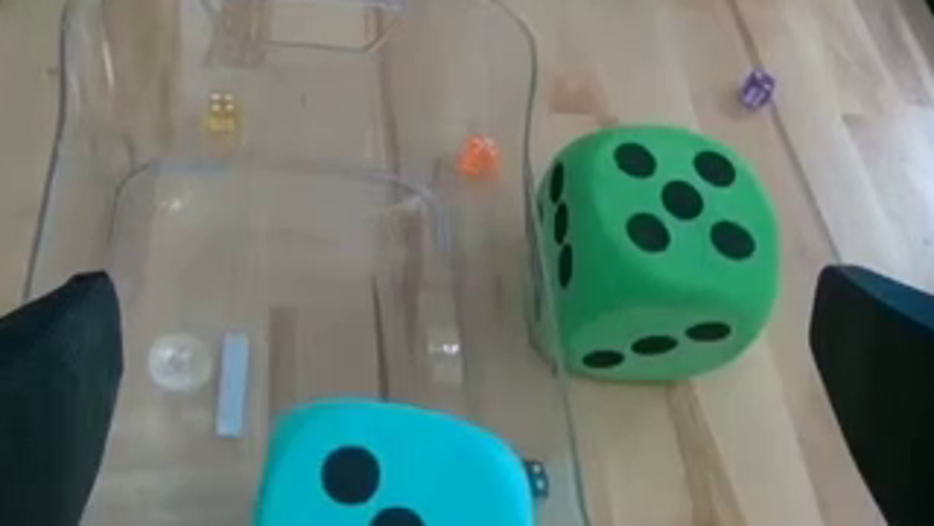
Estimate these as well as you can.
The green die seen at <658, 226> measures 9 centimeters across.
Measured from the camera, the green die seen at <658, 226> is 35 centimeters away.
